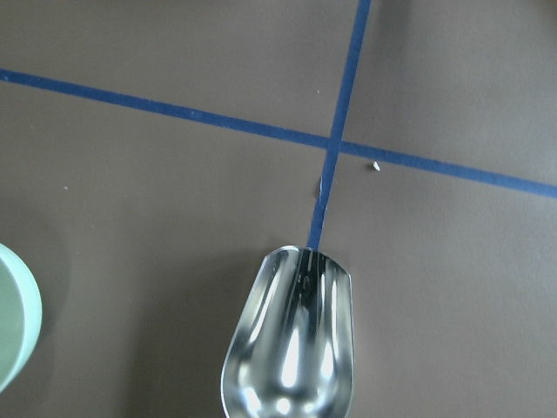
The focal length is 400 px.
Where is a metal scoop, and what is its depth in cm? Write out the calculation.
Position in the image: (289, 361)
Opposite edges: (235, 332), (352, 332)
Size in the image = 352 - 235 = 117 px
True size ~ 9.4 cm
Distance = focal length * true size / size in the image = 400 * 9.4 / 117 = 32.1 cm
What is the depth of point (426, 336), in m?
0.333
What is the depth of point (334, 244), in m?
0.338
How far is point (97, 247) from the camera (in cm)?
34.0
